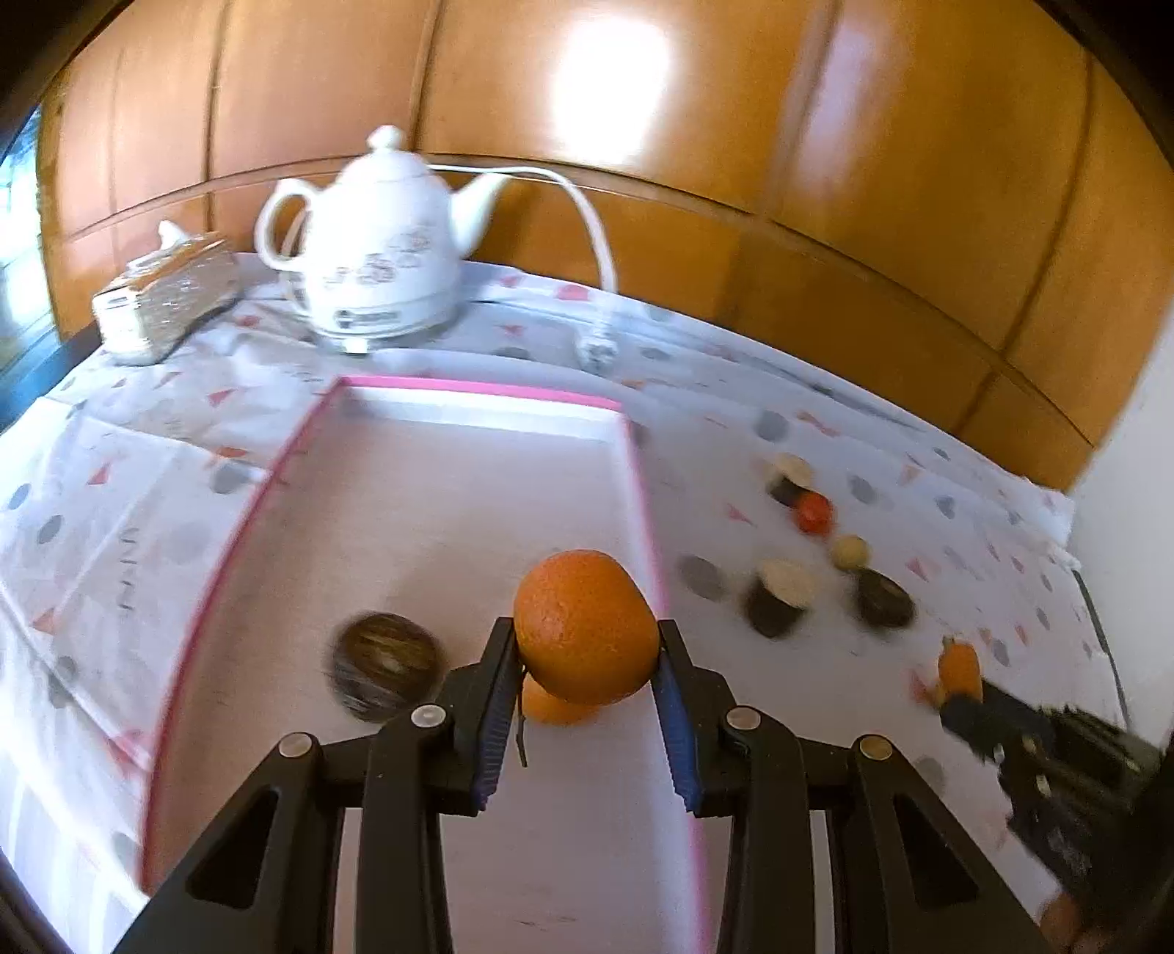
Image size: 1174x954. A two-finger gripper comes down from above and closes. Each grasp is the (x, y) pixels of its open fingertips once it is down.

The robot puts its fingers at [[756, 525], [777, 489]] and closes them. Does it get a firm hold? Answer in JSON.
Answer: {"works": false, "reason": "misses"}

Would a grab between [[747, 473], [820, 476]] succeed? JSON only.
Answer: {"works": true}

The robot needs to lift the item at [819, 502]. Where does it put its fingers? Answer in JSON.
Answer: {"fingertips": [[754, 482], [828, 489]]}

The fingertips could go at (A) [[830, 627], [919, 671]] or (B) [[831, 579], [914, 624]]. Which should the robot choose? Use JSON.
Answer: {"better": "B", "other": "misses"}

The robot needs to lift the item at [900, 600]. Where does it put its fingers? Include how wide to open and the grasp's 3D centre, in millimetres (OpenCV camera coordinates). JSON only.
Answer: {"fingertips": [[821, 552], [912, 629]], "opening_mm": 88, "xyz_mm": [188, 53, 249]}

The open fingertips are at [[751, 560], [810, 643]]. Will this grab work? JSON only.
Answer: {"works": true}

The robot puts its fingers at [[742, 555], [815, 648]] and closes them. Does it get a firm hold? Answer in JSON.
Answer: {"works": true}

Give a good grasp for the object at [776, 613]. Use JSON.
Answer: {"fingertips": [[734, 570], [806, 641]]}

